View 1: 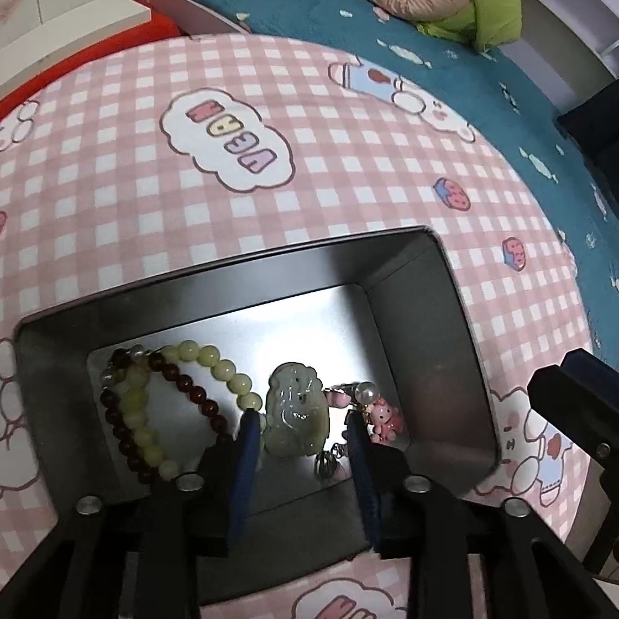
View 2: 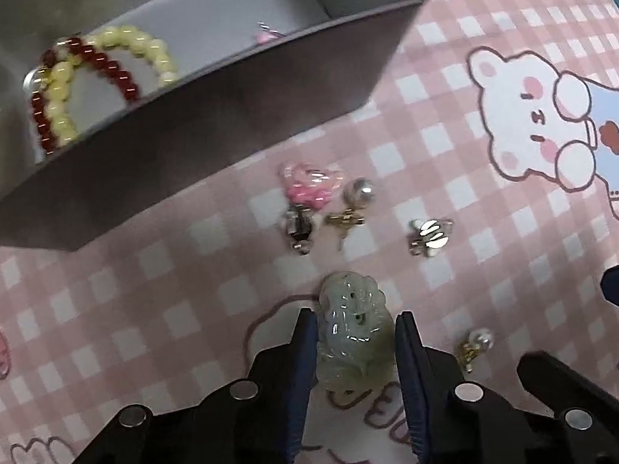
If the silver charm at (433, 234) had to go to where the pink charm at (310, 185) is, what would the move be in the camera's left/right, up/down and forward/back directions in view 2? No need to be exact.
Left by 2 inches / up by 1 inch / back by 0 inches
